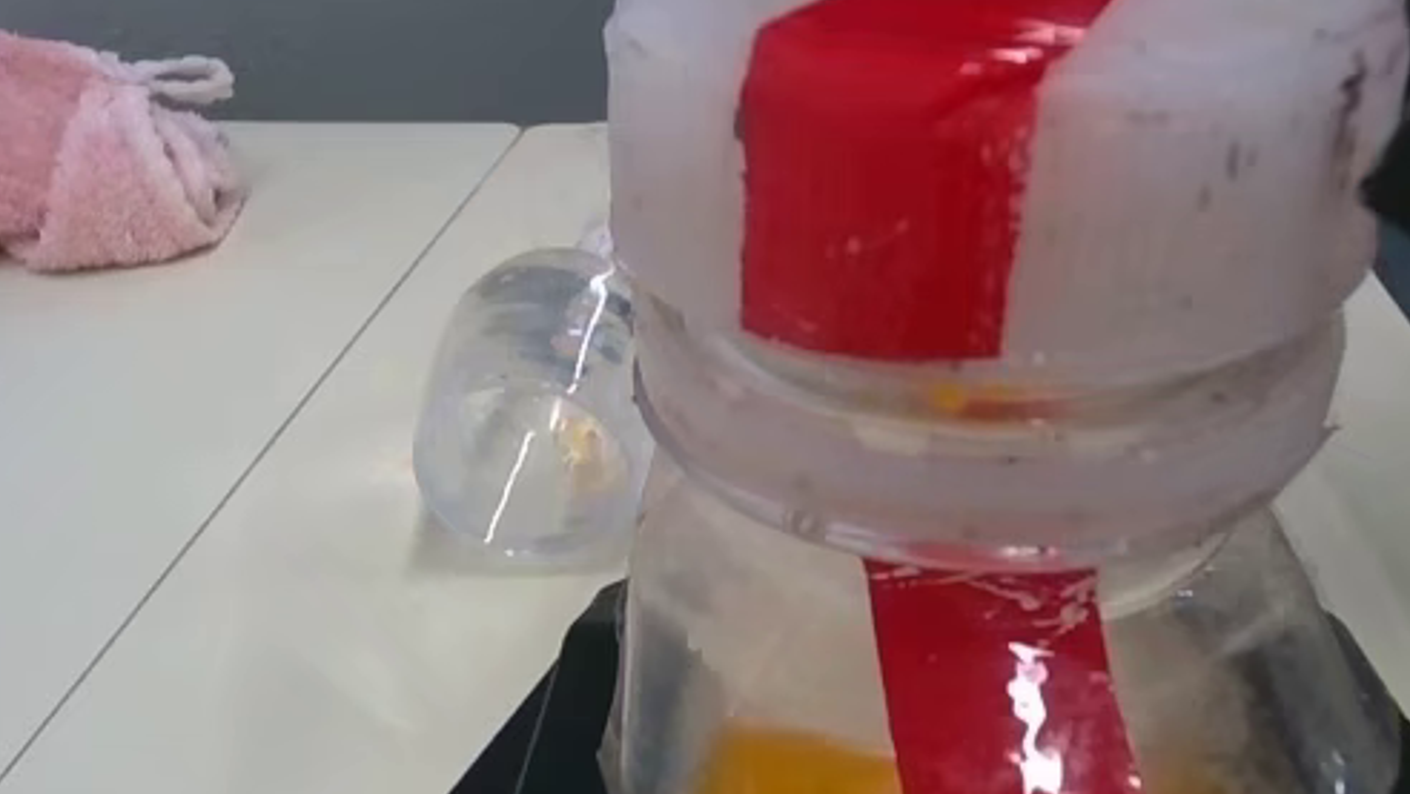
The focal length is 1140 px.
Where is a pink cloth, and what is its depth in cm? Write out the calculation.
Pixel: (53, 150)
Endpoints: (75, 47), (75, 268)
Span in the image = 268 − 47 = 221 px
Real span ≈ 9.2 cm
Distance from the camera = focal length × real span ÷ span in the image = 1140 × 9.2 ÷ 221 = 47.5 cm
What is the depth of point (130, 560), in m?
0.31
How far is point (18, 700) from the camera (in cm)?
27.1
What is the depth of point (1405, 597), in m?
0.30
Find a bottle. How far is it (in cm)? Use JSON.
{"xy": [1001, 766], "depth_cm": 5.7}
